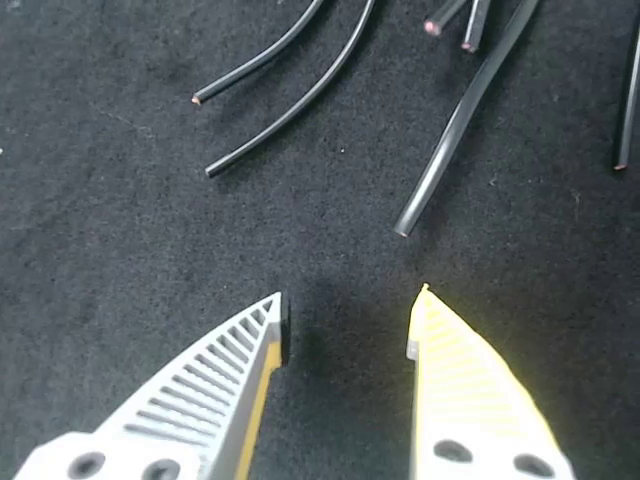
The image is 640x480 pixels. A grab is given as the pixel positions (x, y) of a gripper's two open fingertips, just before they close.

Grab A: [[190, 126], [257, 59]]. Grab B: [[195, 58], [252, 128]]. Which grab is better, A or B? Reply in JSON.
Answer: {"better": "B", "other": "slips"}

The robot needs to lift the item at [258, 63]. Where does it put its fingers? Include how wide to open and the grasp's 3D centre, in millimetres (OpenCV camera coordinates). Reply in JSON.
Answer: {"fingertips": [[206, 18], [258, 154]], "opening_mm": 47, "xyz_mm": [-24, -46, 141]}

